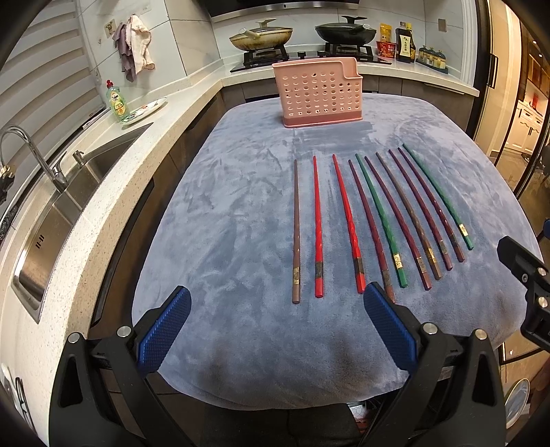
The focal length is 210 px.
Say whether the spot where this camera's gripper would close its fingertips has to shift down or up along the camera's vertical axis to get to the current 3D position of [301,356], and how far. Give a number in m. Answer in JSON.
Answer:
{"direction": "down", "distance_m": 0.090}

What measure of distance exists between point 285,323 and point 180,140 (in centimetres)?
49.2

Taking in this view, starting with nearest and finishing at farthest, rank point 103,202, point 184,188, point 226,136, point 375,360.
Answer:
1. point 375,360
2. point 103,202
3. point 184,188
4. point 226,136

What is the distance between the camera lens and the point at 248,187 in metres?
0.326

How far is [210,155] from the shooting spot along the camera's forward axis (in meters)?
0.417

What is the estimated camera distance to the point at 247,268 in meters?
0.239

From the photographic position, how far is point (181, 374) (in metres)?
0.166

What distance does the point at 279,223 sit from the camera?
272 millimetres

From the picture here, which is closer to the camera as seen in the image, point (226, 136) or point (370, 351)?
point (370, 351)

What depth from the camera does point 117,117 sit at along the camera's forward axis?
2.207ft

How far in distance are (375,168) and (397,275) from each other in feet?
0.606

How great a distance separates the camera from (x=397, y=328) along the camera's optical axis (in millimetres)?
71

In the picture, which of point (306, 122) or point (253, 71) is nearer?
point (306, 122)

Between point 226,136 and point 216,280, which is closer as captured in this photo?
point 216,280

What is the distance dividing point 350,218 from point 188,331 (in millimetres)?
235

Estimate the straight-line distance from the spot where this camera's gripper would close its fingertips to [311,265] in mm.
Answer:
106

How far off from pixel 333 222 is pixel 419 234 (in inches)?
4.46

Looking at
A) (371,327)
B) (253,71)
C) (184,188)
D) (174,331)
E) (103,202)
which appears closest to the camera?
(174,331)

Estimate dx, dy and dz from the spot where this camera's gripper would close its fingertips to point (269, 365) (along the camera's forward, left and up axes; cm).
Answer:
(3.7, 0.6, -10.0)

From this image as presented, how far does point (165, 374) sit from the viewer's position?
0.166 m

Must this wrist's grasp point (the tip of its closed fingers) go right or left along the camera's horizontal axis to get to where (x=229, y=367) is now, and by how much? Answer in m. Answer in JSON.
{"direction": "left", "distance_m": 0.046}

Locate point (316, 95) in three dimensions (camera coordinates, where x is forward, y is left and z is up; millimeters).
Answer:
(369, -84, 261)

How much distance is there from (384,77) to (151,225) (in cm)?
99.3

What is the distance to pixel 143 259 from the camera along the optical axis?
1.087 ft

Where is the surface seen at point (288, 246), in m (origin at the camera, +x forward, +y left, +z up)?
(0.248, -0.015, -0.027)

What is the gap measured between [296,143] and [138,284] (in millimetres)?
364

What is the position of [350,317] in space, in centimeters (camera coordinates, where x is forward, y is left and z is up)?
(18.3, -7.4, -9.3)
